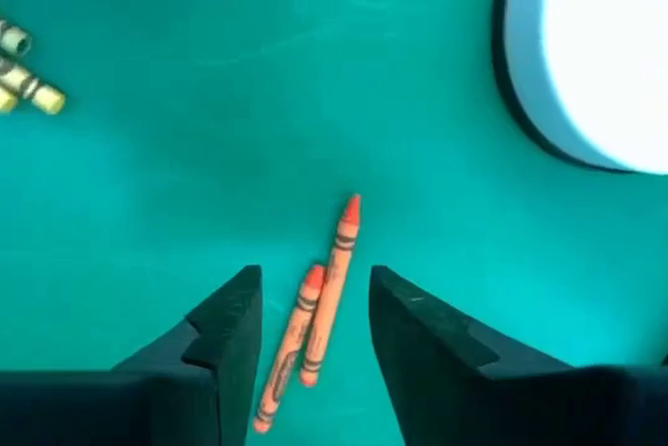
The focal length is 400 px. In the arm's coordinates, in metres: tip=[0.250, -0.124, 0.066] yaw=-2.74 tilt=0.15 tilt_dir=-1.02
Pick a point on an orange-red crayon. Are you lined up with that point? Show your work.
Orange-red crayon: at (350, 222)
Spot straight below the gripper: (313, 228)
Error right in the image: about 0.015 m
Error up in the image: about 0.003 m
Image right, in the arm's axes = (cos(yaw), sin(yaw)) = (cos(-2.74), sin(-2.74)) = (-0.920, -0.391)
Image up, in the arm's axes = (-sin(yaw), cos(yaw)) = (0.391, -0.920)
Move = error right * image right + error up * image up = 0.015 * (-0.920, -0.391) + 0.003 * (0.391, -0.920) = (-0.013, -0.009) m
New position = tip + move = (0.250, -0.124) + (-0.013, -0.009) = (0.237, -0.133) m
Length of the move = sqrt((-0.013)^2 + (-0.009)^2) = 0.016 m
Lined up (within 0.02 m)? 0.016 < 0.02, so yes
